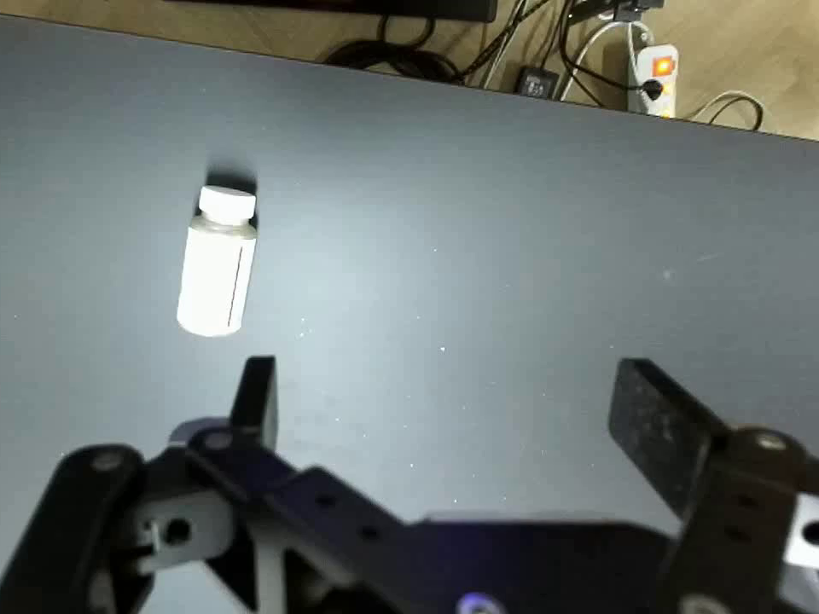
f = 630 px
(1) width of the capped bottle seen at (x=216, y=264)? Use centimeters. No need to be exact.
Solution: 5 centimeters
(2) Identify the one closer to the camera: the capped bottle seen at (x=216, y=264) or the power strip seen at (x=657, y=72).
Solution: The capped bottle
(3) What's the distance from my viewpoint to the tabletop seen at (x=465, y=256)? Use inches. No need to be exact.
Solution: 20 inches
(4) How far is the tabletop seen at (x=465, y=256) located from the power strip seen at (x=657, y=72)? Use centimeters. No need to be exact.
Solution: 99 centimeters
